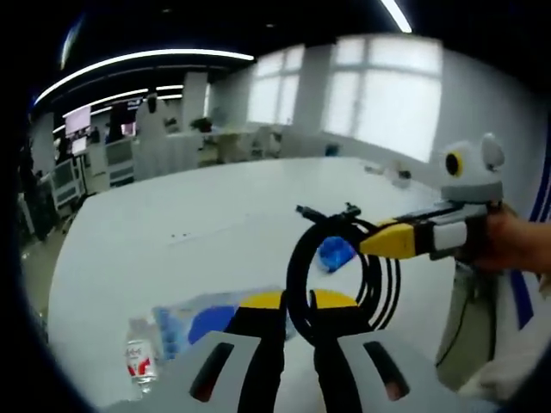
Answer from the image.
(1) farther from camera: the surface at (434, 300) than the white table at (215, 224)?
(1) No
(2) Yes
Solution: (1) No
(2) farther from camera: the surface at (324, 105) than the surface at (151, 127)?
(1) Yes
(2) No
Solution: (1) Yes
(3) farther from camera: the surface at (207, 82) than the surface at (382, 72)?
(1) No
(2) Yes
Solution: (2) Yes
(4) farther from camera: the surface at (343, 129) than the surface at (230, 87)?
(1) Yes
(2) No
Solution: (2) No
